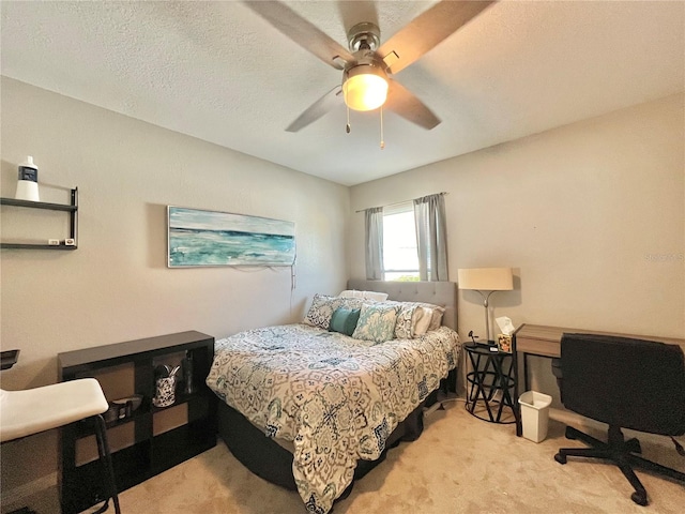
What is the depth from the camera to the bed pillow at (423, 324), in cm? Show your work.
Opposite edges: (424, 307), (421, 336)
Actual size parallel to the image plane ≈ 28.5 cm
Size in pixels = √((424 − 421)² + (336 − 307)²) = 29 px
Focal length ≈ 290 px
Depth = focal length × actual size / size in pixels = 290 × 28.5 / 29 = 285.0 cm
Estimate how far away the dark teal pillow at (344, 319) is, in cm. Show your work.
Opposite edges: (356, 308), (348, 336)
Actual size parallel to the image plane ≈ 30.2 cm
Size in pixels = √((356 − 348)² + (336 − 308)²) = 29 px
Depth = focal length × actual size / size in pixels = 290 × 30.2 / 29 = 302.0 cm
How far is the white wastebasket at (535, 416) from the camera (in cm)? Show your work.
Opposite edges: (537, 391), (530, 441)
Actual size parallel to the image plane ≈ 38.7 cm
Size in pixels = √((537 − 530)² + (441 − 391)²) = 50 px
Depth = focal length × actual size / size in pixels = 290 × 38.7 / 50 = 224.5 cm
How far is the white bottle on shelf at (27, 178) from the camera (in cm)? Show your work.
Opposite edges: (30, 155), (26, 200)
Actual size parallel to the image plane ≈ 28.7 cm
Size in pixels = √((30 − 26)² + (200 − 155)²) = 45 px
Depth = focal length × actual size / size in pixels = 290 × 28.7 / 45 = 185.0 cm
